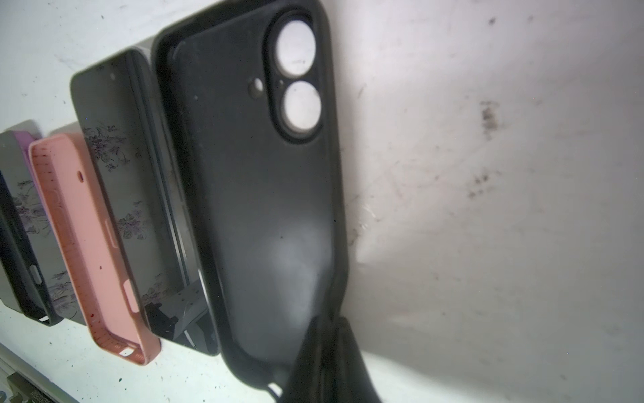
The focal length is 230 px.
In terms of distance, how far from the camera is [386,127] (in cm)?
7.4

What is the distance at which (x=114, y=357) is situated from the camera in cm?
19.6

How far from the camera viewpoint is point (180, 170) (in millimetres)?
102

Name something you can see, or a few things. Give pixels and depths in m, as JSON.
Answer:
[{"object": "empty black case", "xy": [257, 195], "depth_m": 0.095}]

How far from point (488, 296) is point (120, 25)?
0.189 m

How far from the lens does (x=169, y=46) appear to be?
93 mm

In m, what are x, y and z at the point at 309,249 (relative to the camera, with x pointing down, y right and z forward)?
(0.019, -0.007, 0.092)

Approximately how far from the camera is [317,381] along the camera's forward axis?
63mm

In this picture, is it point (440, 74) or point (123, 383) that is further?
point (123, 383)

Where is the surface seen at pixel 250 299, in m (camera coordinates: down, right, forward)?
(0.046, -0.038, 0.111)

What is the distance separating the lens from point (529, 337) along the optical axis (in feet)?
0.235

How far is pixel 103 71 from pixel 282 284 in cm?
12.7

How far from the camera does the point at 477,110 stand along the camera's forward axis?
6.4 centimetres

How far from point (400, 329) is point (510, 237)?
0.049m

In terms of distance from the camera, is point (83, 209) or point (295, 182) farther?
point (83, 209)

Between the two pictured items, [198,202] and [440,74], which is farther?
[198,202]

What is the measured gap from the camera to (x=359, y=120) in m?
0.077
